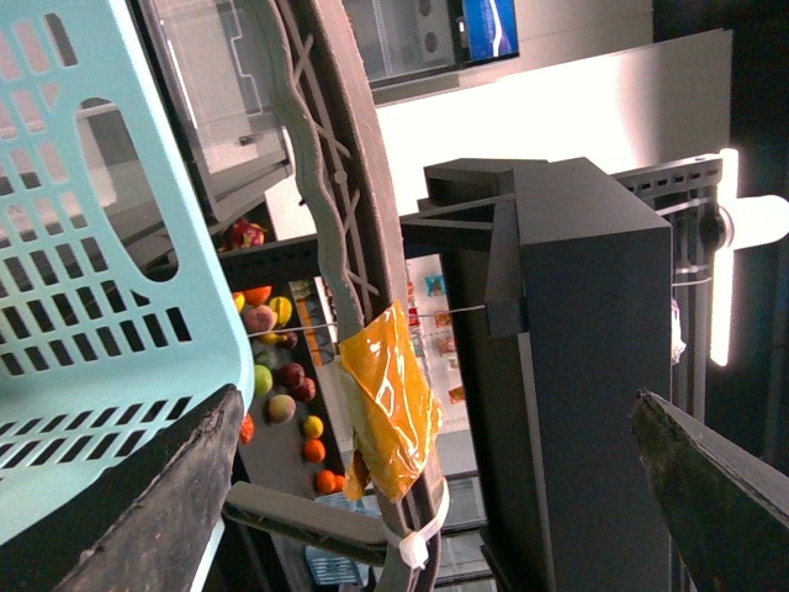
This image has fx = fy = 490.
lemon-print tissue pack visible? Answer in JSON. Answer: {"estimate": false}
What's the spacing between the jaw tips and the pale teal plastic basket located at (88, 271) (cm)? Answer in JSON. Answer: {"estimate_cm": 27.1}
